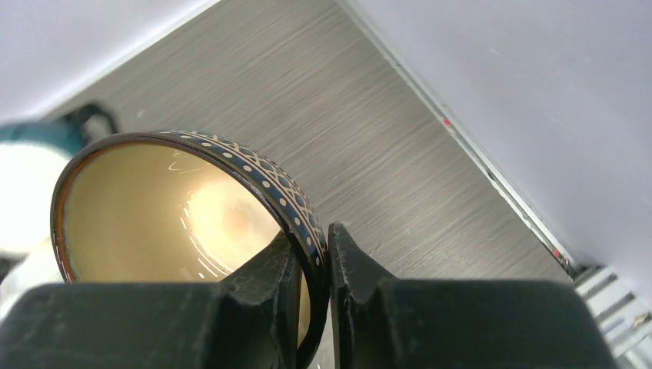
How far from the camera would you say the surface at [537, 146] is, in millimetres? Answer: About 396 millimetres.
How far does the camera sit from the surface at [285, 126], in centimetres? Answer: Estimated at 53.8 centimetres.
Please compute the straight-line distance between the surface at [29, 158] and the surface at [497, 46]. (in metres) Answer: Roughly 0.438 metres in a straight line.
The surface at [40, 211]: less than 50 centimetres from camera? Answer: Yep
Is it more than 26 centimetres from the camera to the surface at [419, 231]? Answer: Yep
